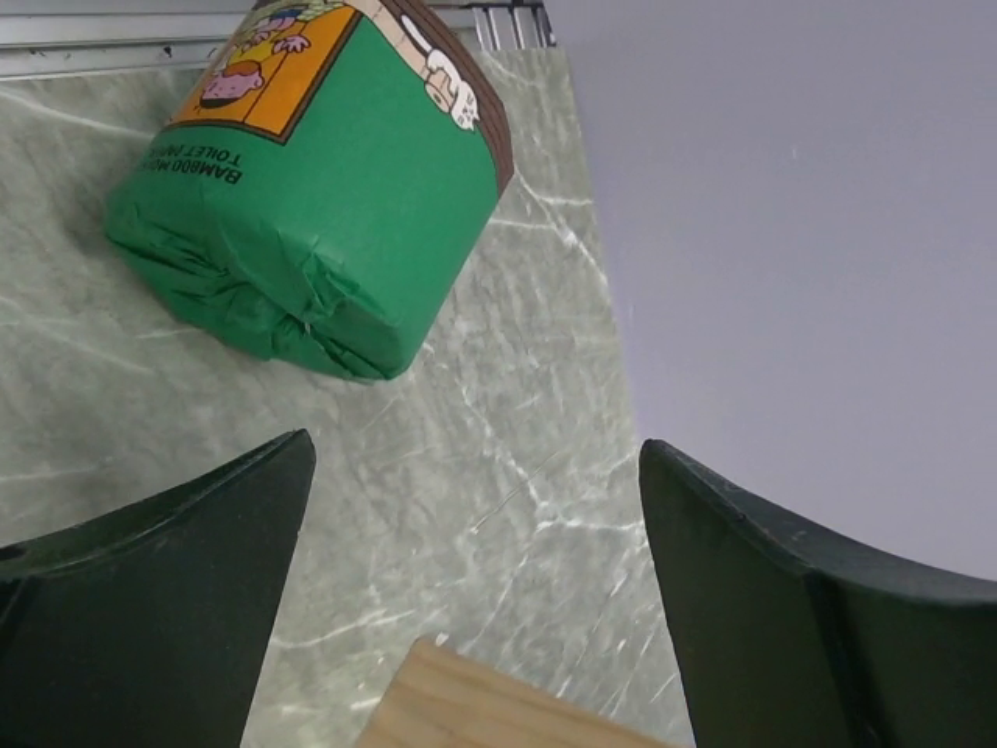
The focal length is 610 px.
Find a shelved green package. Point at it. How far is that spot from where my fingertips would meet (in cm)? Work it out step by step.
Where the fingertips would meet: at (472, 450), depth ~ 14.9 cm
Shelved green package: at (302, 214), depth ~ 17.5 cm
Forward = object depth - fingertip depth = 17.5 - 14.9 = 2.6 cm
Right of the fingertips ~ -5.0 cm
Down from the fingertips ~ -6.5 cm
Total distance = sqrt(forward**2 + right**2 + down**2) = sqrt(2.6**2 + (-5.0)**2 + (-6.5)**2) = 8.6 cm
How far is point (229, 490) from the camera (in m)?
0.106
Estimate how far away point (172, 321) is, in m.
0.243
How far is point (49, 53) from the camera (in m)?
0.215
